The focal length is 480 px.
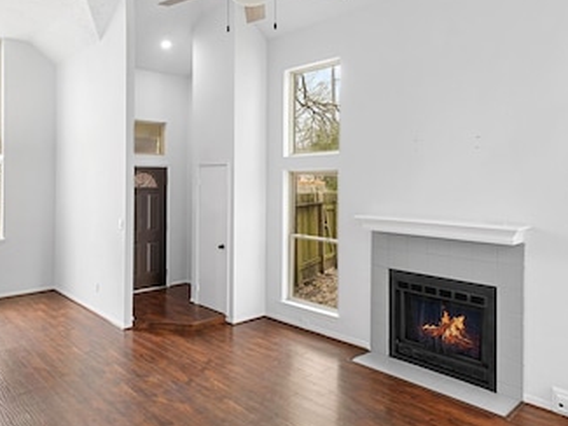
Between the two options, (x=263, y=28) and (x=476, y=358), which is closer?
(x=476, y=358)

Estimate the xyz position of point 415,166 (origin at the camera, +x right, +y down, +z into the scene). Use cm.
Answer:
(123, -47, 486)

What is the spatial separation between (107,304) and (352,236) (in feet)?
10.2

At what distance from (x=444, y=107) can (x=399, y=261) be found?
1540mm

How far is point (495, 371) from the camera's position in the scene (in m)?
4.48

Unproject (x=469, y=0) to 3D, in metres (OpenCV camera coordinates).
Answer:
(1.62, -1.91, 4.44)

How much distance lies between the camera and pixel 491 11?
432 cm

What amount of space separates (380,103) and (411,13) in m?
0.91

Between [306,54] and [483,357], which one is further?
[306,54]

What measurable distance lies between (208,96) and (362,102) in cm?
205

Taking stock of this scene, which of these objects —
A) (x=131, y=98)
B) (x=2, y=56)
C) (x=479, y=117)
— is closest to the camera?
(x=479, y=117)

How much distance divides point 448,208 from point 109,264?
3874 mm

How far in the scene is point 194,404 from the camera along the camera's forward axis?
3887mm

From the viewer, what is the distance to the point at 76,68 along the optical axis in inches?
249

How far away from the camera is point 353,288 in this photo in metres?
5.42

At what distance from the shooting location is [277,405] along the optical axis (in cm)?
397

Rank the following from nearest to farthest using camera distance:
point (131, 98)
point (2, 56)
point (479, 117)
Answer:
point (479, 117), point (131, 98), point (2, 56)

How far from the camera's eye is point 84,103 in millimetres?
6149

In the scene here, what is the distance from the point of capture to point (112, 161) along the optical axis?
5580mm

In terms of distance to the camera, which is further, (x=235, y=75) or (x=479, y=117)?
(x=235, y=75)

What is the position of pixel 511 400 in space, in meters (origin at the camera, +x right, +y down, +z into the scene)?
(1.80, 1.51, 4.34)

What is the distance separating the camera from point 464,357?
4.70 metres

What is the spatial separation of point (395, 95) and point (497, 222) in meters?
1.53
